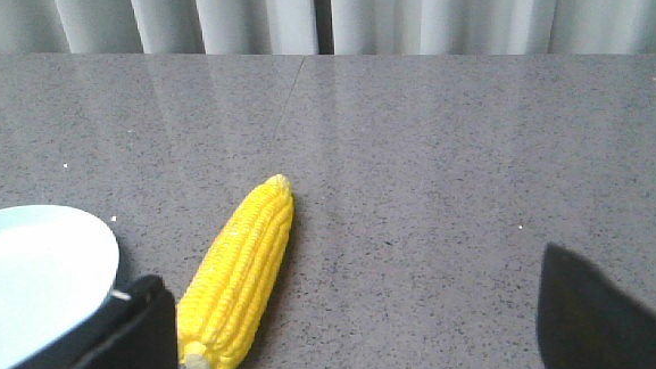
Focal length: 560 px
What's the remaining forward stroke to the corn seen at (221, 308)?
The corn seen at (221, 308) is 0.181 m ahead.

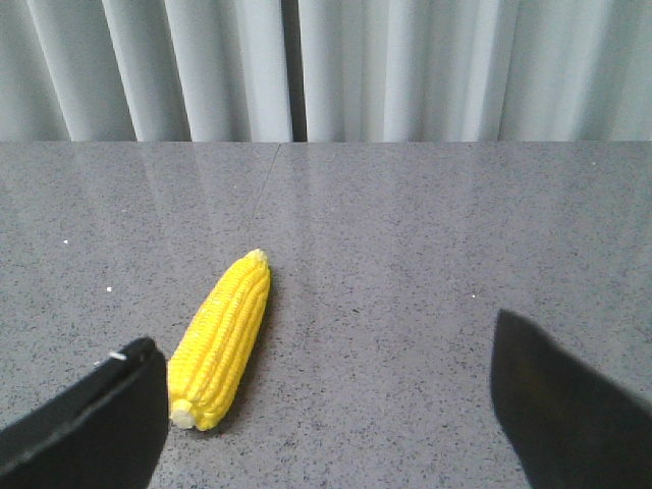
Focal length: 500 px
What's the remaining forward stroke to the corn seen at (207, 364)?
The corn seen at (207, 364) is 0.184 m ahead.

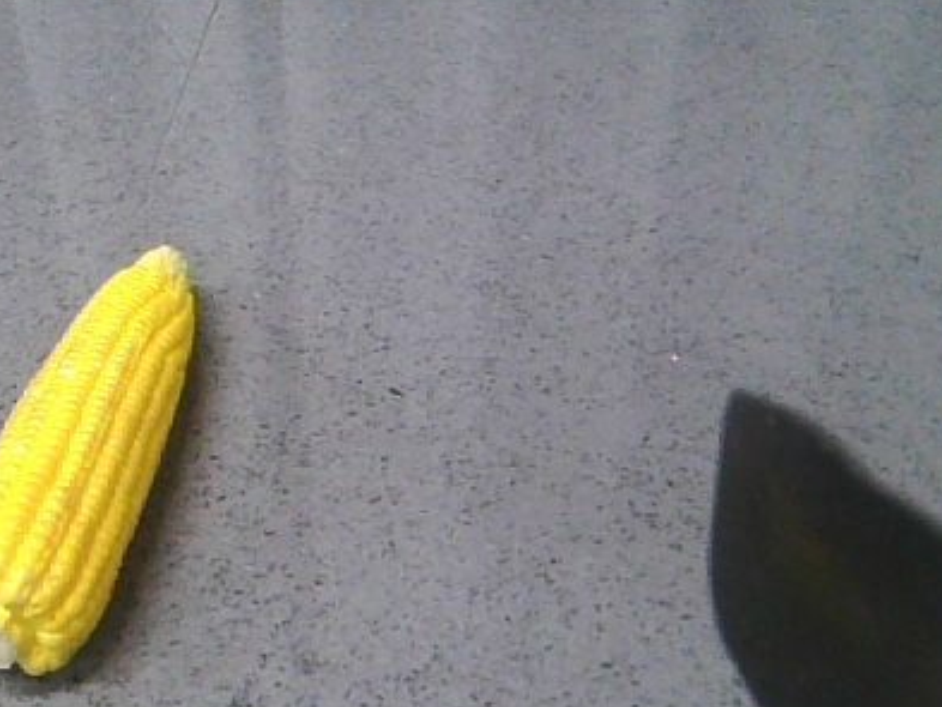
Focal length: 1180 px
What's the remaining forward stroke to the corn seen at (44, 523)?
The corn seen at (44, 523) is 0.180 m ahead.

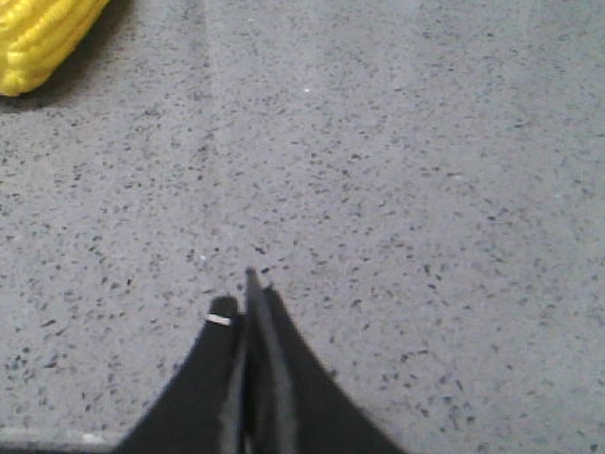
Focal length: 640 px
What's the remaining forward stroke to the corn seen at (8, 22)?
The corn seen at (8, 22) is 0.156 m ahead.

